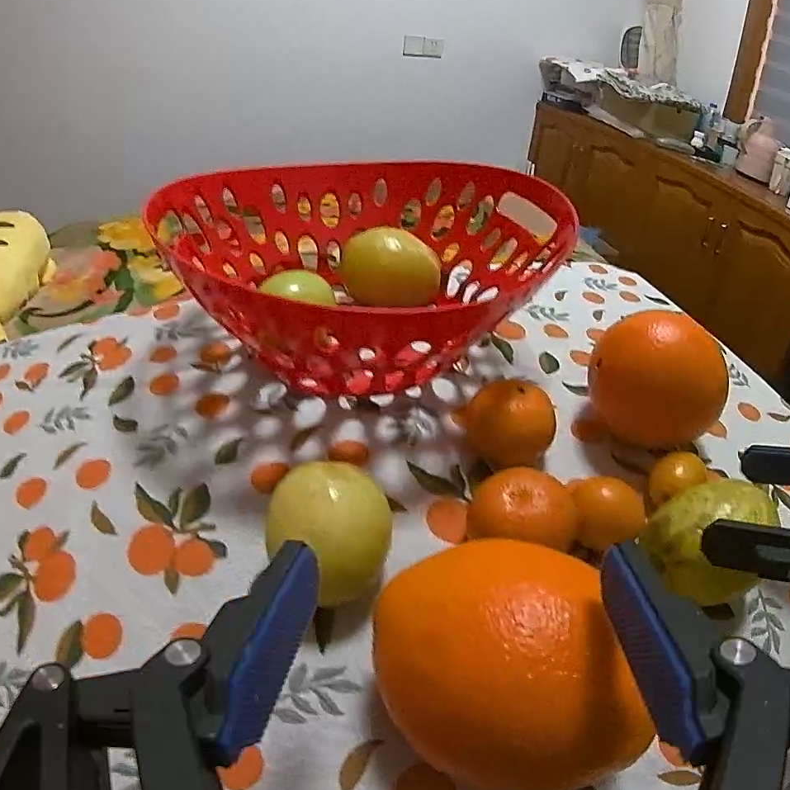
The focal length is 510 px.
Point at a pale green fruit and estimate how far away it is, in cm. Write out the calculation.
Location: (391, 269)
Opposite edges: (340, 267), (439, 267)
Size in pixels = 439 − 340 = 99 px
True size ≈ 6.5 cm
Depth = focal length × true size / size in pixels = 510 × 6.5 / 99 = 33.5 cm
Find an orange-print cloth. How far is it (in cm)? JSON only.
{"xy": [65, 500], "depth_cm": 19.1}
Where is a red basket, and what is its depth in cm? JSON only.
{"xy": [230, 228], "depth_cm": 29.9}
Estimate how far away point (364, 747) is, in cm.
14.6
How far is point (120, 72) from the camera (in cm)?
121.1
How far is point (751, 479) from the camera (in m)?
0.214
